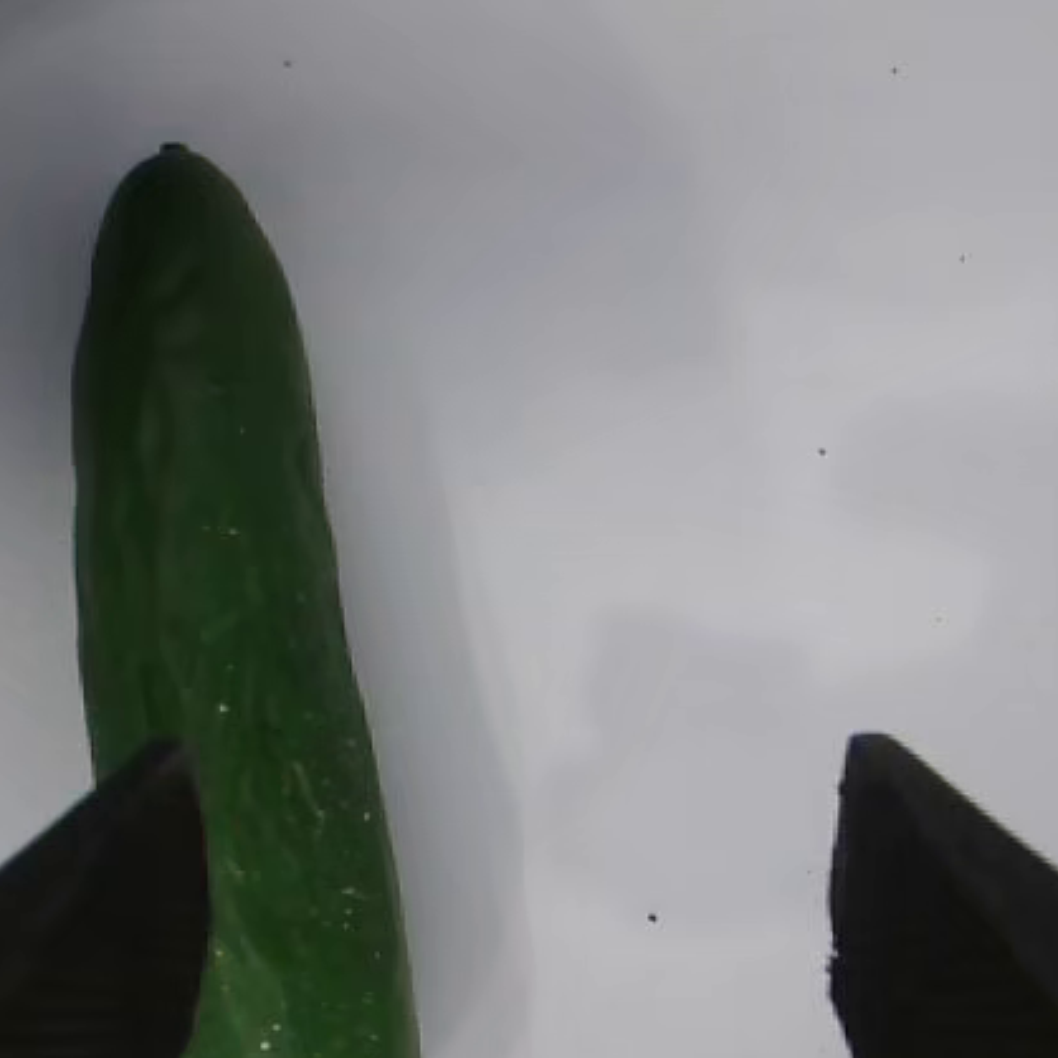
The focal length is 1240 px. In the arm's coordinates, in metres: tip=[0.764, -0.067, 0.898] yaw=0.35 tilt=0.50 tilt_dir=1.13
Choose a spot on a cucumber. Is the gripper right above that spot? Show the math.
Cucumber: pixel (234, 712)
Where the gripper would land: (355, 706)
Offset right in the picture: about -0.017 m
Offset up in the picture: about 0.002 m
Picture right, in the arm's axes = (cos(yaw), sin(yaw)) = (cos(0.35), sin(0.35)) = (0.939, 0.343)
Picture up, in the arm's axes = (-sin(yaw), cos(yaw)) = (-0.343, 0.939)
Move = offset right * picture right + offset up * picture up = -0.017 * (0.939, 0.343) + 0.002 * (-0.343, 0.939) = (-0.017, -0.004) m
New position = tip + move = (0.764, -0.067) + (-0.017, -0.004) = (0.747, -0.071) m
Distance to move = sqrt((-0.017)^2 + (-0.004)^2) = 0.017 m
Lined up (within 0.02 m)? 0.017 < 0.02, so yes
